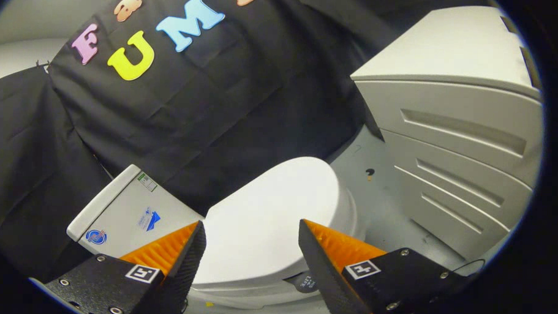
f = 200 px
Locate the floor with one point. Don't guess: give absent if it isn't shown.
Answer: (377, 205)
